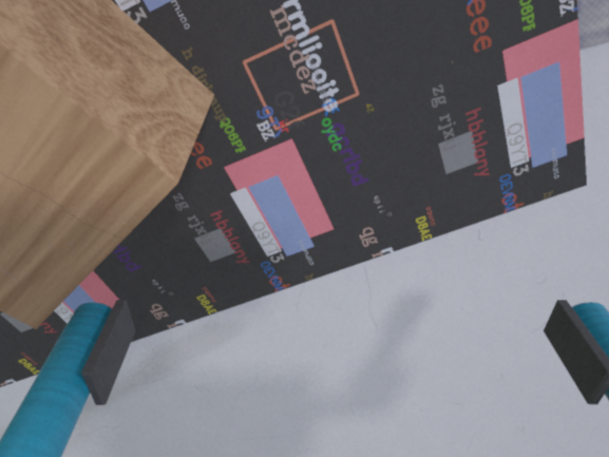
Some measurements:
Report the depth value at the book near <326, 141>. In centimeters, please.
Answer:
about 13 centimeters
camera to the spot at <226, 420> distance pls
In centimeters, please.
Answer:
about 22 centimeters
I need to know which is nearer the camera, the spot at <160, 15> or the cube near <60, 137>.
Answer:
the cube near <60, 137>
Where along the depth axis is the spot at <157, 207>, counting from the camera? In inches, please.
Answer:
about 5 inches
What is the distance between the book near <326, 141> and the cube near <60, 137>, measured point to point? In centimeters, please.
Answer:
about 7 centimeters
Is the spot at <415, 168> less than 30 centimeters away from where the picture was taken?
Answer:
yes
